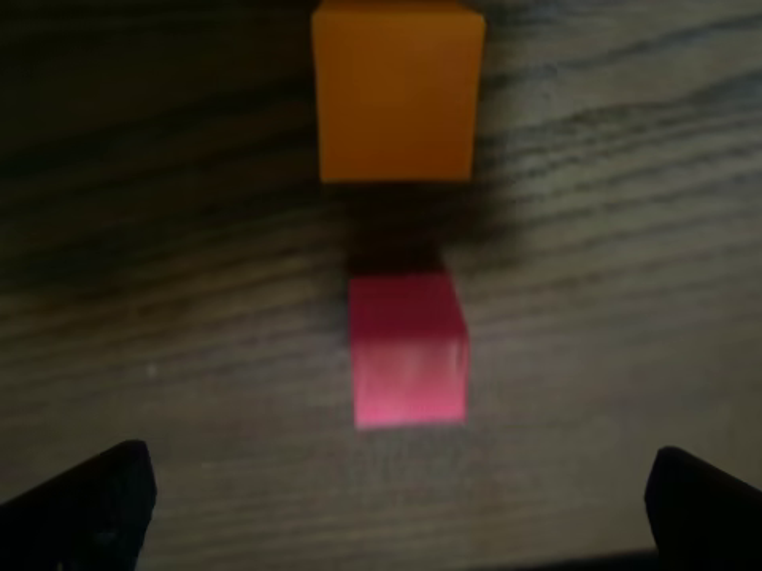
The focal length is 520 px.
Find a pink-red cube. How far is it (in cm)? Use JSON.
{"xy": [405, 349], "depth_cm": 11.0}
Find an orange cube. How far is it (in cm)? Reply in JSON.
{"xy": [396, 88], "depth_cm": 8.0}
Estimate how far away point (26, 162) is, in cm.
10.7
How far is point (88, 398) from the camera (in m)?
0.14
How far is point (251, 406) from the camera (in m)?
0.15
